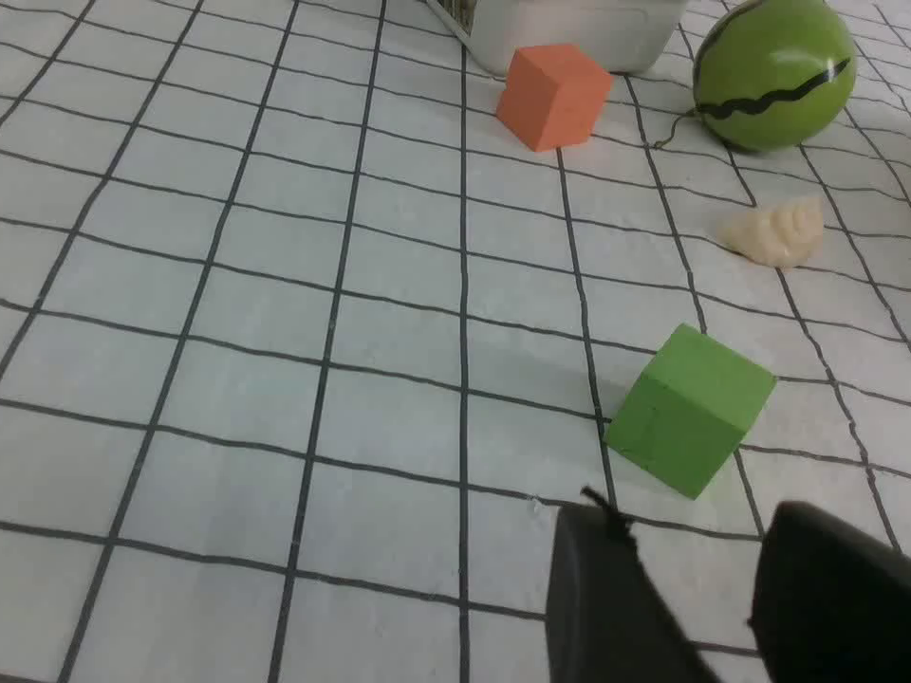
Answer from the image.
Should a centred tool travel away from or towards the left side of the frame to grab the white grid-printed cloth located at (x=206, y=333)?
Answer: Towards.
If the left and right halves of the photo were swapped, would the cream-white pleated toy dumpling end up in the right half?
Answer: No.
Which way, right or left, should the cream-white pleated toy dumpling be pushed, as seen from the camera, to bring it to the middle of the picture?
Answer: Left.
